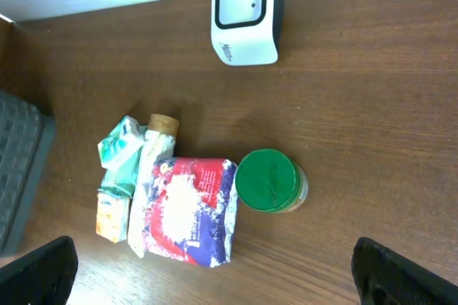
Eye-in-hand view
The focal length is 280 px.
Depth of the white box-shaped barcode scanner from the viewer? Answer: approx. 35.9 cm
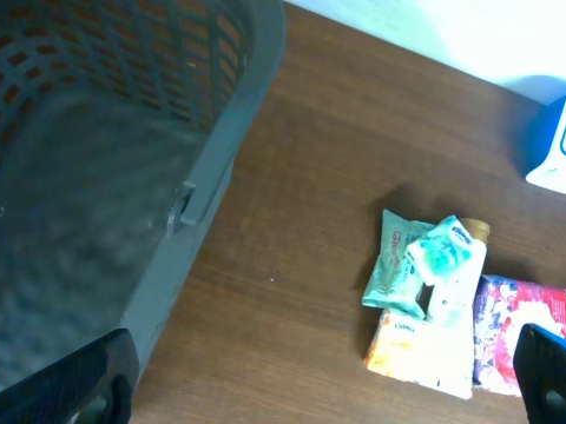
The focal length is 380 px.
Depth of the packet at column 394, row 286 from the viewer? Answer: approx. 46.0 cm
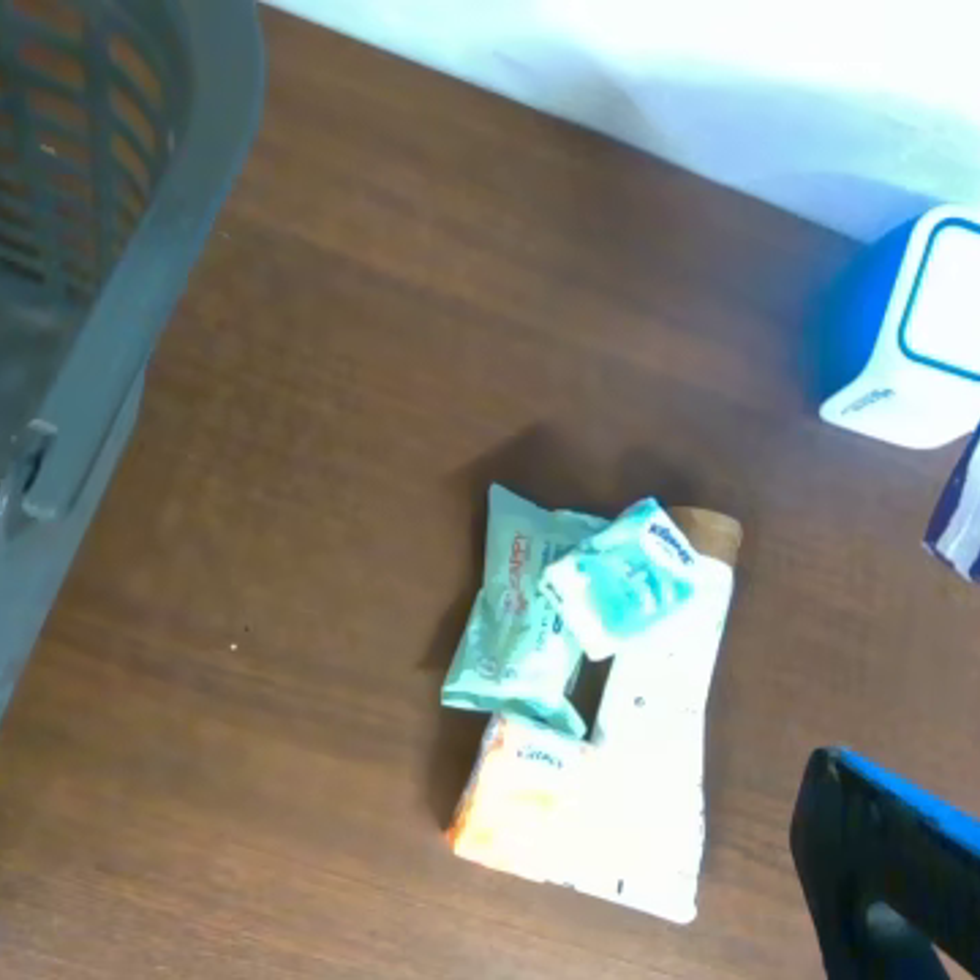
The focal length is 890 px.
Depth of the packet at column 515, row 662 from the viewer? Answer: approx. 46.0 cm
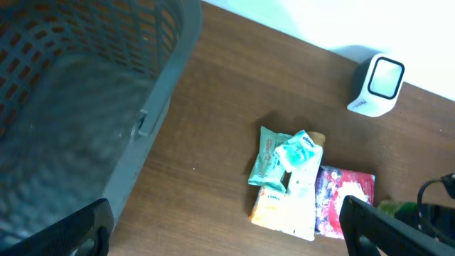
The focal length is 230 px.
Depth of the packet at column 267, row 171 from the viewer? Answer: approx. 46.1 cm
